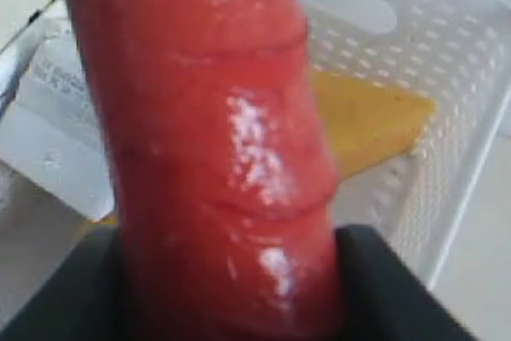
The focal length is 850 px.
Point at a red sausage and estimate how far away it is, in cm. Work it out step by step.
Location: (190, 25)
Opposite edges: (115, 179), (329, 154)
Size in pixels = √((329 − 115)² + (179 − 154)²) = 215 px
True size ≈ 2.4 cm
Distance = focal length × true size ÷ size in pixels = 850 × 2.4 ÷ 215 = 9.5 cm
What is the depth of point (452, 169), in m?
0.277
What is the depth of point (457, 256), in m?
0.344
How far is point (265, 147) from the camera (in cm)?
9.1
